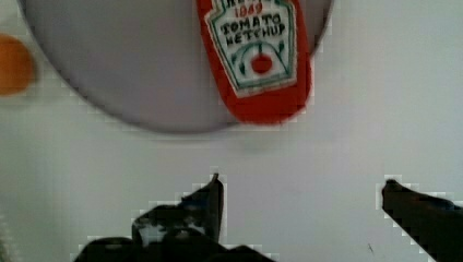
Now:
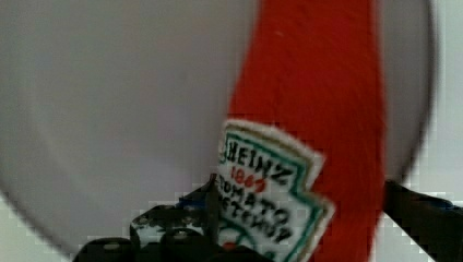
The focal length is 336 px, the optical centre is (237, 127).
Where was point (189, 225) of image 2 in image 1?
on the gripper
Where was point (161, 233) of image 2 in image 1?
on the gripper
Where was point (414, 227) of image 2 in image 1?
on the gripper
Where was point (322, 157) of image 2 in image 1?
out of view
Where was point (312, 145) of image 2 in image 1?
out of view
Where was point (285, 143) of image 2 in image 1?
out of view
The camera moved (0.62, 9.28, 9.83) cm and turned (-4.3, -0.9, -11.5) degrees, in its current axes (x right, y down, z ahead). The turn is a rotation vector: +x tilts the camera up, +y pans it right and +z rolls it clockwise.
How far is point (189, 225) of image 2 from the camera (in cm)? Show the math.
Same point in image 1: it moves with the camera, so can't triangulate
Depth by eye ≈ 10.8 cm
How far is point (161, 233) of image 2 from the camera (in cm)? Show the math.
Same point in image 1: it moves with the camera, so can't triangulate
Depth by eye ≈ 10.5 cm
